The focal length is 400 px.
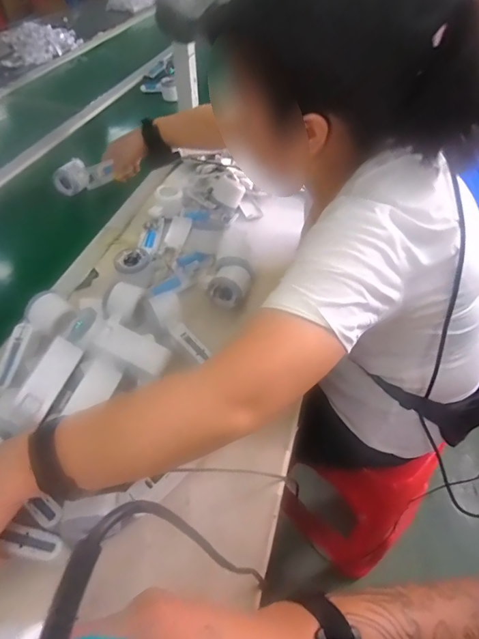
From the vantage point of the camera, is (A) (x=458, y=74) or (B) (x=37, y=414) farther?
(B) (x=37, y=414)

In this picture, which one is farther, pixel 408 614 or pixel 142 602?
pixel 408 614

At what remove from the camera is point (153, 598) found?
0.248 meters

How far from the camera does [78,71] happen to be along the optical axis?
1487mm

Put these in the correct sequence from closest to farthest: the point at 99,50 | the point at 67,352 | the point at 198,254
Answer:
the point at 67,352 → the point at 198,254 → the point at 99,50

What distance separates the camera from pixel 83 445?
33.6 cm

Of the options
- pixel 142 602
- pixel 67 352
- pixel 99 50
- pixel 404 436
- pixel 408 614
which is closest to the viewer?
pixel 142 602

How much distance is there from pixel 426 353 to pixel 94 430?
0.424 meters

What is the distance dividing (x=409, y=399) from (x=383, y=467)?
0.712ft

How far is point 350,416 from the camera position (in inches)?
26.19

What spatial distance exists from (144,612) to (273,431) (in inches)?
11.50

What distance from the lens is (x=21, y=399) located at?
1.476ft

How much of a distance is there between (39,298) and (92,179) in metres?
0.339

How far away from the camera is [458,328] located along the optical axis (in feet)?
1.644

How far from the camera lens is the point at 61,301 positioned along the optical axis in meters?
0.612

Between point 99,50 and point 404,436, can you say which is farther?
point 99,50

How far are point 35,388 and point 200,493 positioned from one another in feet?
0.749

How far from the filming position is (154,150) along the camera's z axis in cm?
80.2

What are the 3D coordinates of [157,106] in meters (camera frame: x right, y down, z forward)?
(-0.252, -0.659, 1.238)

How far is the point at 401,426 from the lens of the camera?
62.9 centimetres

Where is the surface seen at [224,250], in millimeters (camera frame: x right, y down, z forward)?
(-24, -115, 664)

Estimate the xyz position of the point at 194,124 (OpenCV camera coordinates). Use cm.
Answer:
(-10.4, -44.8, 92.0)

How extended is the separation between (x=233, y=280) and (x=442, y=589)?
43.4 cm
